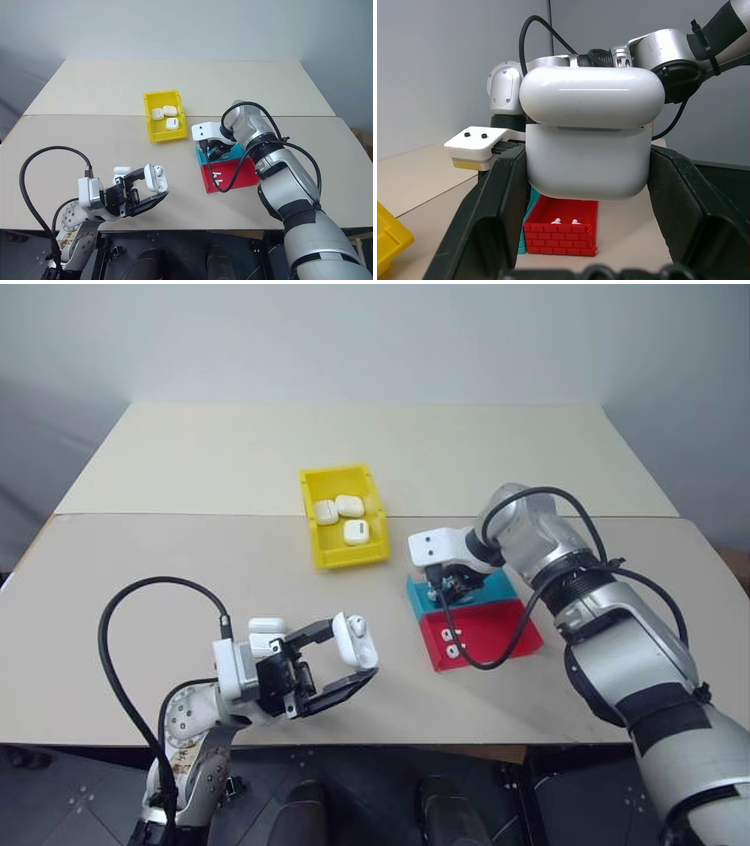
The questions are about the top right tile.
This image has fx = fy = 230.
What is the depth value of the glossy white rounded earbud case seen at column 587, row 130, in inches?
3.4 in

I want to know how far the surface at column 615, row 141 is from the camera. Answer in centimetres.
8.6 cm

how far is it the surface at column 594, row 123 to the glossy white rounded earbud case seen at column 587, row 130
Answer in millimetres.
7 mm

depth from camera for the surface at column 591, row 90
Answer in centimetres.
7.5 cm

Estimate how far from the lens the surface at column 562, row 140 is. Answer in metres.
0.087 m

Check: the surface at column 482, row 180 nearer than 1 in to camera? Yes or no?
No

